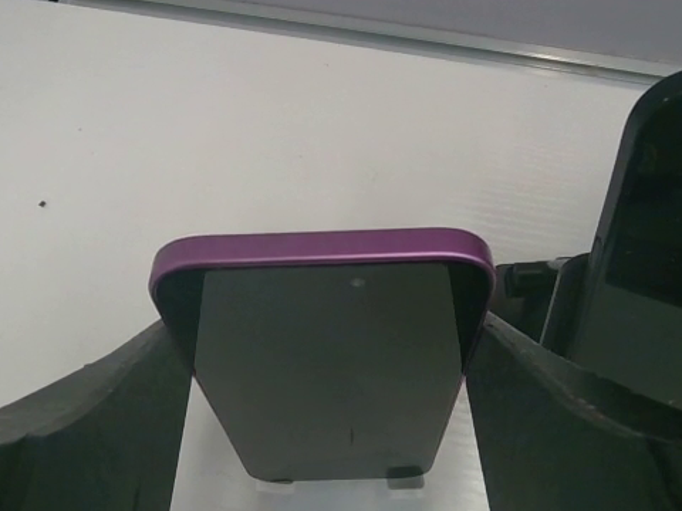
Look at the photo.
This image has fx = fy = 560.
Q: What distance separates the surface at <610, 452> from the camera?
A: 2.8 in.
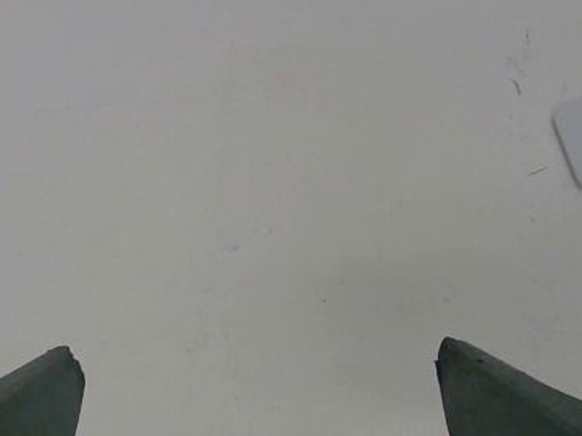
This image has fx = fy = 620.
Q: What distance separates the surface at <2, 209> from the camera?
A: 20.4 in.
